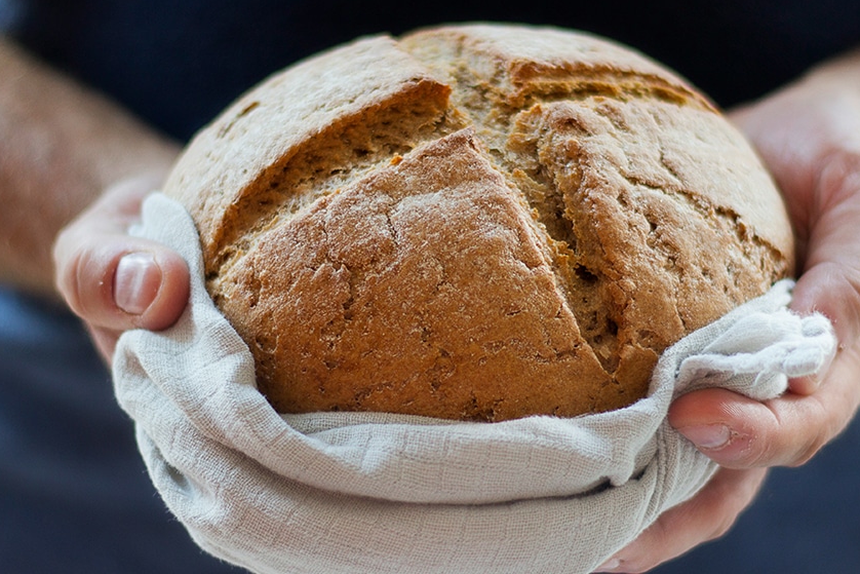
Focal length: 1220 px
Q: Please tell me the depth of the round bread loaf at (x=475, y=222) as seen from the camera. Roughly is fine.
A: Roughly 39 cm
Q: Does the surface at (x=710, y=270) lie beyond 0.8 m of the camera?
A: Nope
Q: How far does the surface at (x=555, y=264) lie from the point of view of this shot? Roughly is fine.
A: Roughly 40 cm
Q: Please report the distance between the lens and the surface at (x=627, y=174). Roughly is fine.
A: Roughly 41 cm
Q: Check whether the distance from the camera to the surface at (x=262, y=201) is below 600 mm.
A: Yep
